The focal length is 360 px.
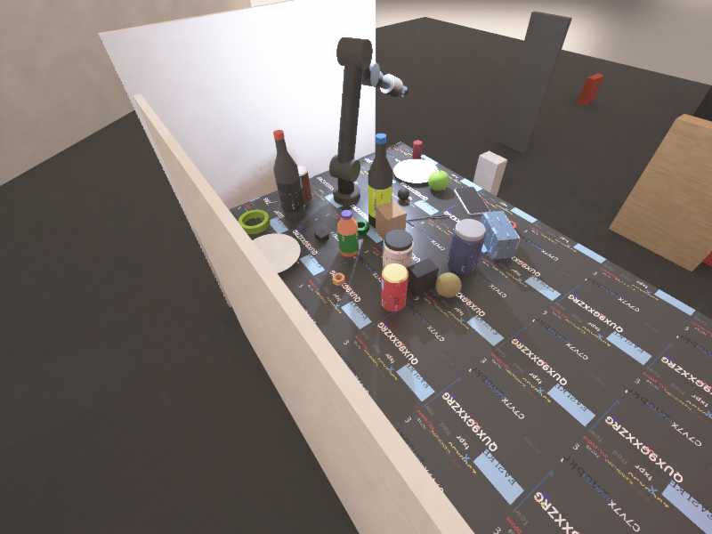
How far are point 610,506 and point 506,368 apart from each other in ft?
0.95

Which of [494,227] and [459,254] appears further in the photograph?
[494,227]

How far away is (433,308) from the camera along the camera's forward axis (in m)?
0.94

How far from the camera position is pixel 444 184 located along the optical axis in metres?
1.27

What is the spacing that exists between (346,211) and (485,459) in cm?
68.1

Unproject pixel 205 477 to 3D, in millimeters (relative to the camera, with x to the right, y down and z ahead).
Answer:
(-555, 775, 1308)

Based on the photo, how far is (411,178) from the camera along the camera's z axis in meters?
1.37

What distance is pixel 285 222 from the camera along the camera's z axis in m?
1.22

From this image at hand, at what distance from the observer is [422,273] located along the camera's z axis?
0.93 m

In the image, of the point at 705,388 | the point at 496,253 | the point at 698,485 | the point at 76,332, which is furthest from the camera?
the point at 76,332

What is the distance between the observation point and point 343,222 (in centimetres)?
101.4

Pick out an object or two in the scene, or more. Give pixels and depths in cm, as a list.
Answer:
- jar (398, 248): 95.0 cm
- box (422, 277): 92.7 cm
- can (394, 287): 86.4 cm

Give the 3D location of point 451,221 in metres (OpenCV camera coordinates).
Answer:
(0.321, -0.154, 1.191)

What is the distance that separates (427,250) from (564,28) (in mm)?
2101

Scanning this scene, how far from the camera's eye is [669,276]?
1.89 m

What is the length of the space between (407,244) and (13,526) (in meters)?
1.65

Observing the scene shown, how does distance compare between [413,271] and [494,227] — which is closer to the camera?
[413,271]

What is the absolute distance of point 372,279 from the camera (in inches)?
40.21
